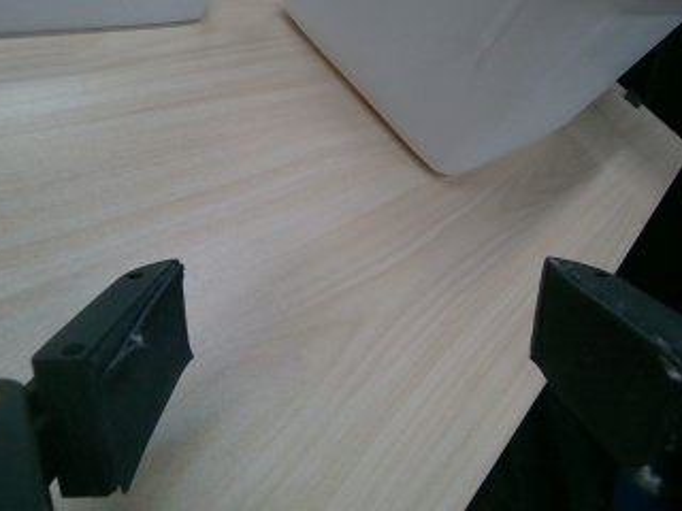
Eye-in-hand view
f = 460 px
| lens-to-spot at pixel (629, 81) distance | 542 millimetres |
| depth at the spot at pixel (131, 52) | 226 millimetres |
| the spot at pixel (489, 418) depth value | 188 millimetres |
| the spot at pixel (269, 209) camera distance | 206 millimetres |
